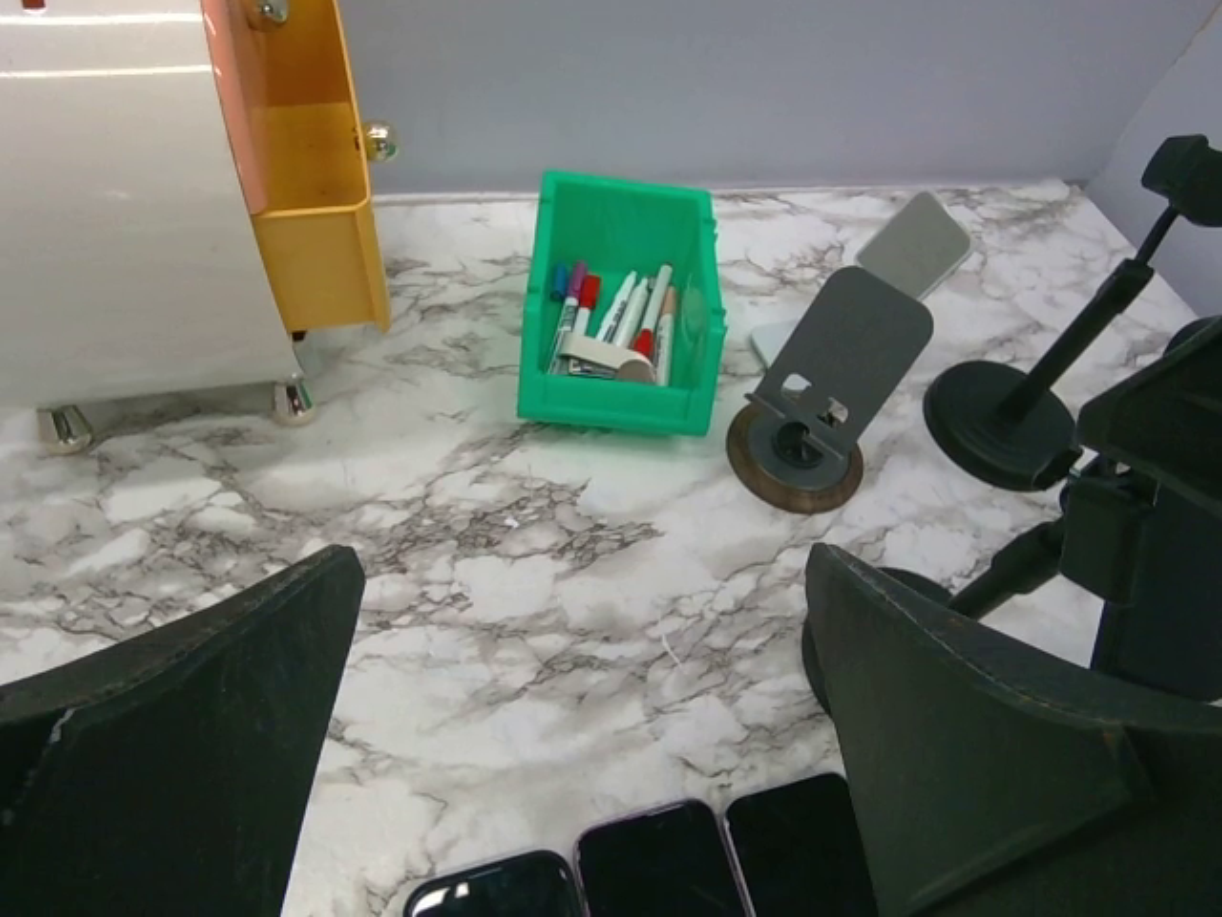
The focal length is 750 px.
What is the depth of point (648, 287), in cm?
56.6
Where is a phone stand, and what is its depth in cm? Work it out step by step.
Pixel: (863, 333)
Edges: (768, 501), (891, 287)
Size in the image = sqrt((891 - 768)**2 + (501 - 287)**2) = 247 px
Actual size ~ 14.9 cm
Depth = focal length * actual size / size in the image = 750 * 14.9 / 247 = 45.2 cm
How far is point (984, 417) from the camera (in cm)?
53.2
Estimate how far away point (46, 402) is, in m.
0.384
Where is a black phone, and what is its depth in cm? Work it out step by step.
Pixel: (531, 883)
Edges: (424, 883), (573, 883)
Size in the image = 573 - 424 = 149 px
Actual size ~ 6.6 cm
Depth = focal length * actual size / size in the image = 750 * 6.6 / 149 = 33.2 cm
